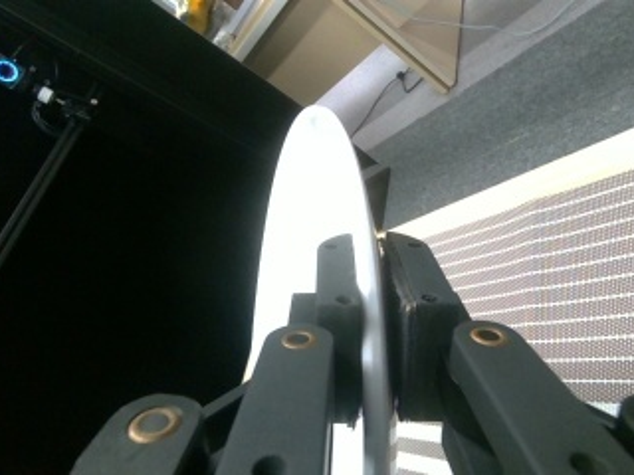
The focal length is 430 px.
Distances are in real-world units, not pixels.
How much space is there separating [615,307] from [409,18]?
1.501m

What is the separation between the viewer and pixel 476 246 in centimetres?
36.5

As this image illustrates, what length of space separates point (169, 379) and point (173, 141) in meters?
0.769

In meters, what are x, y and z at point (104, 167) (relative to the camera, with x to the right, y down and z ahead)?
(-0.648, -0.215, 1.330)

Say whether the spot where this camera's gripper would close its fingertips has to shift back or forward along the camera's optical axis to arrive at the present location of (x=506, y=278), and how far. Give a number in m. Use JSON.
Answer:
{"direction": "forward", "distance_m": 0.214}

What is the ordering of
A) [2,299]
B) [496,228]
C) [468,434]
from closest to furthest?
[468,434]
[496,228]
[2,299]

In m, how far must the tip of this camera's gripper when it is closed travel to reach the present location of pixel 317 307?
0.035

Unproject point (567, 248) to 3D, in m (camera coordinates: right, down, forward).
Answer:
(0.176, 0.008, 0.294)

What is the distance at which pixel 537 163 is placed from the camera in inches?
44.39

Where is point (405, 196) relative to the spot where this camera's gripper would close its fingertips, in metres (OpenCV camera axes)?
(0.313, -0.156, 1.465)

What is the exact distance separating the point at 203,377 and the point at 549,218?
4.137 ft

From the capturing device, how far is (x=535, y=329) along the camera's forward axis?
28.9 centimetres

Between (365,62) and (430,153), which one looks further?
(365,62)

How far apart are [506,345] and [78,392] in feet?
4.359

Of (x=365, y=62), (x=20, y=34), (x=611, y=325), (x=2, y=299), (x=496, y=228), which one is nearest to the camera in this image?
(x=611, y=325)

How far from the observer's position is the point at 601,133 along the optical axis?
100.2cm

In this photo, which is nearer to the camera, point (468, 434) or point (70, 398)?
point (468, 434)

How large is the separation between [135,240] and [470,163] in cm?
107.5

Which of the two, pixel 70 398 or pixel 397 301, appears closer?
pixel 397 301

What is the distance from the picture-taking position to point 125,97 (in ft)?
4.553

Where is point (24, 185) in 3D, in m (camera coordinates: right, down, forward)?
(-0.803, -0.145, 1.203)

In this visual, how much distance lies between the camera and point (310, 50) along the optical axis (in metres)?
1.630

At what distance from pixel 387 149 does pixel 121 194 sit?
106.4cm

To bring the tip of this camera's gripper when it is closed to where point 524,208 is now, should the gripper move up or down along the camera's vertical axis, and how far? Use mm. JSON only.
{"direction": "up", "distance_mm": 30}

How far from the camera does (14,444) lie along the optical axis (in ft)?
3.431

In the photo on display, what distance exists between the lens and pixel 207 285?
1.439m

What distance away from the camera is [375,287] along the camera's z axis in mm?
85
